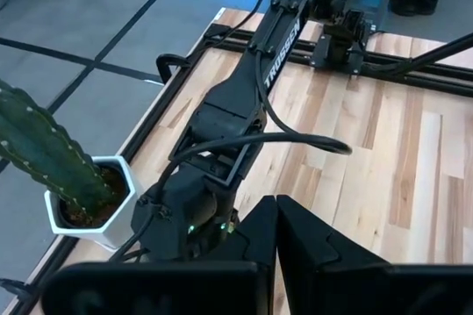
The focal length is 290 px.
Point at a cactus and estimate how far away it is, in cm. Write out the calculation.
Position in the image: (34, 149)
Edge pixels: (17, 167), (56, 123)
Span in pixels = √((56 - 17)² + (167 - 123)²) = 59 px
Real span ≈ 6.8 cm
Depth = focal length × real span / span in pixels = 290 × 6.8 / 59 = 33.4 cm
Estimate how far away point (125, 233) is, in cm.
48.2
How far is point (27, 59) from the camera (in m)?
2.17
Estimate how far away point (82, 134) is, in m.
1.75
